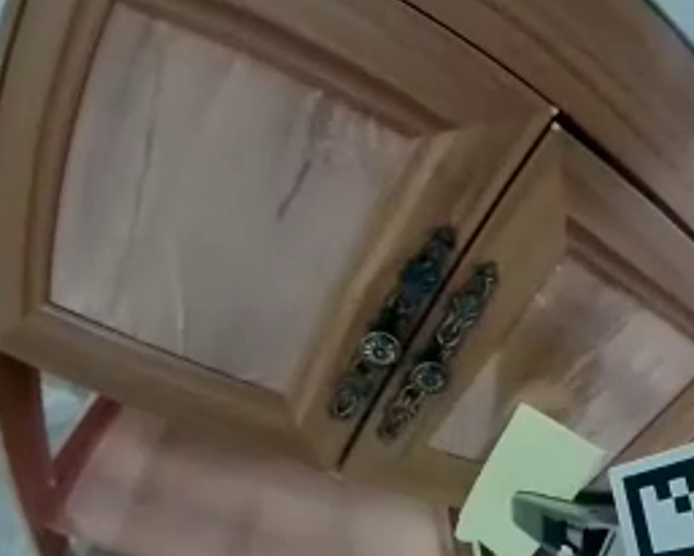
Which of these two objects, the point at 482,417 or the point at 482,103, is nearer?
the point at 482,103

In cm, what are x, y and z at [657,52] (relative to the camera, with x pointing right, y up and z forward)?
(13.6, 12.2, 15.7)

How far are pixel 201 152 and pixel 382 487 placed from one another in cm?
25.6

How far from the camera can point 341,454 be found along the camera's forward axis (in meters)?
0.286

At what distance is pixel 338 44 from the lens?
0.616ft

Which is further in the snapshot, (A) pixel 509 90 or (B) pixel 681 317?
(B) pixel 681 317

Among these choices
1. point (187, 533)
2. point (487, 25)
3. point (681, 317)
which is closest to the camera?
point (487, 25)

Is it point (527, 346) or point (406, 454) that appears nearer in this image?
point (527, 346)

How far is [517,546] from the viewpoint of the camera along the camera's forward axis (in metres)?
0.259

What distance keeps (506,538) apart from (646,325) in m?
0.207

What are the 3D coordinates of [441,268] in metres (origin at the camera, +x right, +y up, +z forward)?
(0.049, 0.006, 0.219)

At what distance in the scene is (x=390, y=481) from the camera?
0.294 metres

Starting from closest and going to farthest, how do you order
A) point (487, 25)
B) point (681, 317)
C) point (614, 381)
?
point (487, 25) → point (681, 317) → point (614, 381)

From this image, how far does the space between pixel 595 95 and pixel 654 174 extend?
0.055m

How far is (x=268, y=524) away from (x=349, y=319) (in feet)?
1.267

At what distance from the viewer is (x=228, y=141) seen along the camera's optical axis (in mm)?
218

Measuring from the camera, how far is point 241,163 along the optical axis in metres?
0.221

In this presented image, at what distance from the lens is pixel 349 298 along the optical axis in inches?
9.31

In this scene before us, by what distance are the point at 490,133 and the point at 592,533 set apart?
22.9 centimetres

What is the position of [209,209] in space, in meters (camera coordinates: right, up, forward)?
(-0.073, 0.037, 0.233)

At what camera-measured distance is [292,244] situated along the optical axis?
0.233m

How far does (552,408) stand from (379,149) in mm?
211

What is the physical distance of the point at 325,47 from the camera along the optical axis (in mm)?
190
